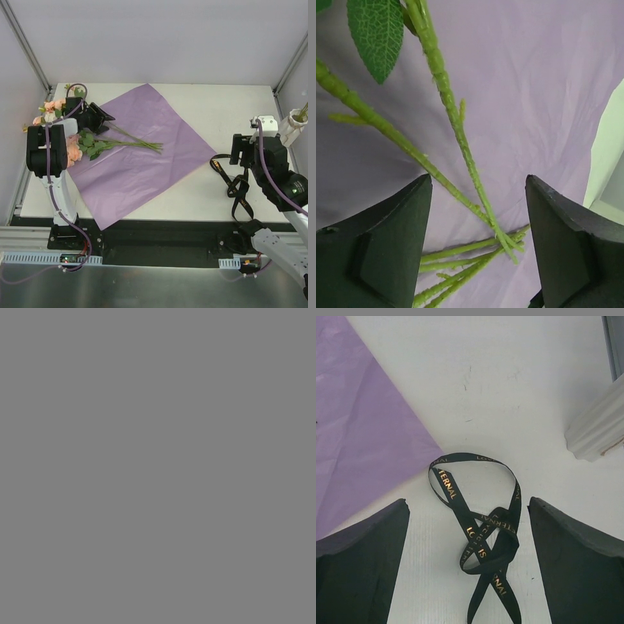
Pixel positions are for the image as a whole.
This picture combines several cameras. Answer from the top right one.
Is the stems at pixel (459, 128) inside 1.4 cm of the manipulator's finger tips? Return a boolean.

false

